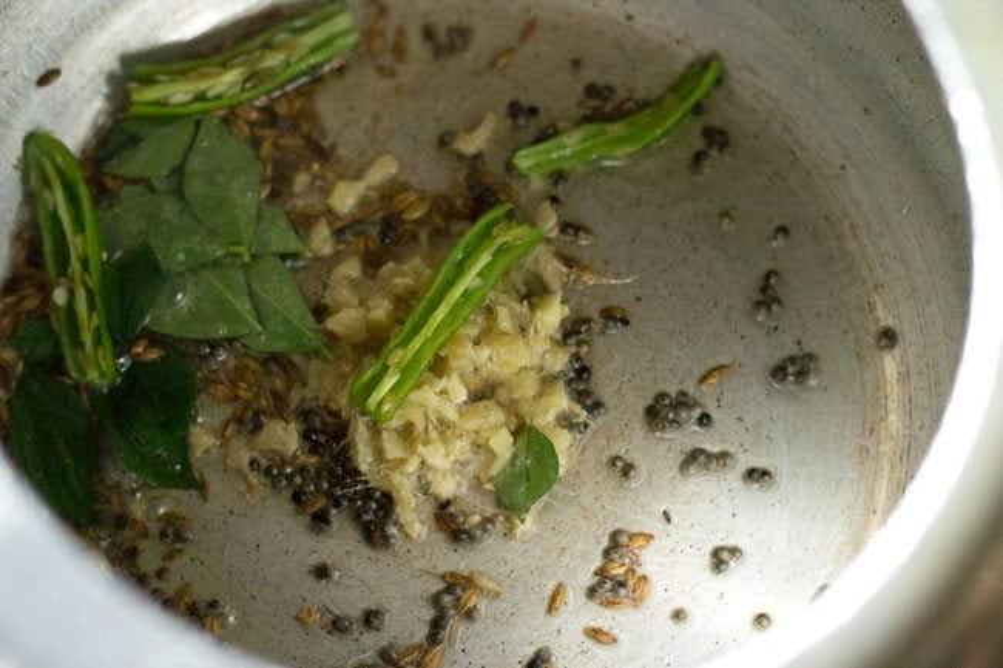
the green chili pepper at (71, 256) size along longest axis:
45 millimeters
the green curry leaf at (54, 443) size along longest axis:
29 millimeters
object width the minced ginger pile at (455, 383):
46 millimeters
the green chili pepper at (71, 256) width, estimated:
10 millimeters
range to the green curry leaf at (54, 443):
349 millimeters
the green curry leaf at (54, 443) breadth:
15 millimeters
